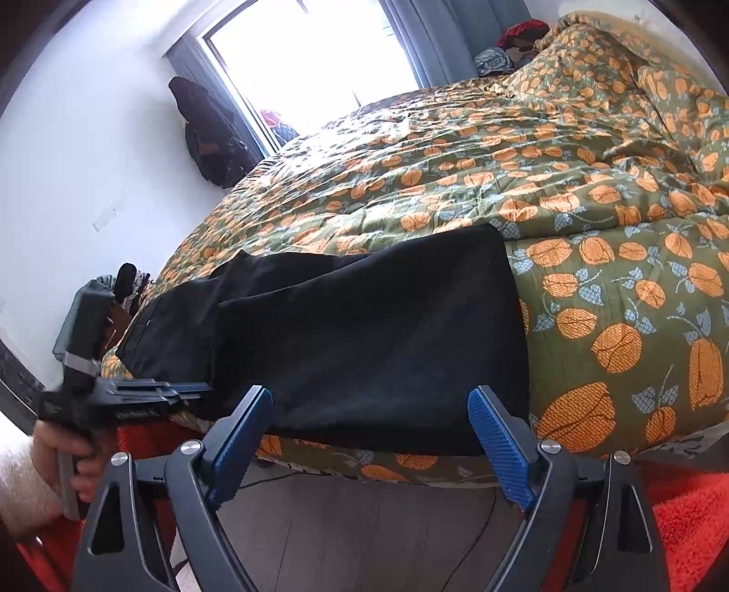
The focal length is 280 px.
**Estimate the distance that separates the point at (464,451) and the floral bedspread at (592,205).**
26.1 cm.

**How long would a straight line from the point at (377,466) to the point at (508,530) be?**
47.4 cm.

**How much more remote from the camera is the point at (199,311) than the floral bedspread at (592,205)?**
16.3 cm.

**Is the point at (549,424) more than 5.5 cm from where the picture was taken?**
Yep.

